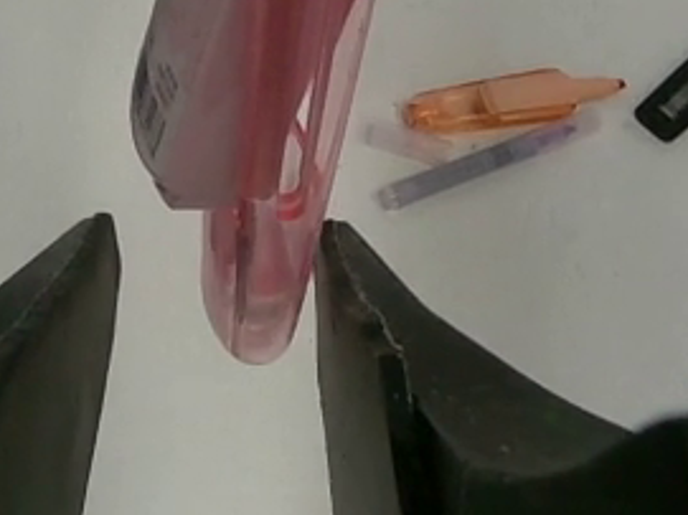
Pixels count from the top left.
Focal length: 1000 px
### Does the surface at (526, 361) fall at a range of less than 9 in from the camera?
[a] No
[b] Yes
[a]

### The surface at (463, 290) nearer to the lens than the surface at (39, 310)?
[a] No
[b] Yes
[a]

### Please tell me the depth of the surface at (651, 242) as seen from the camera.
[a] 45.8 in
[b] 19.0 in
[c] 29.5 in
[b]

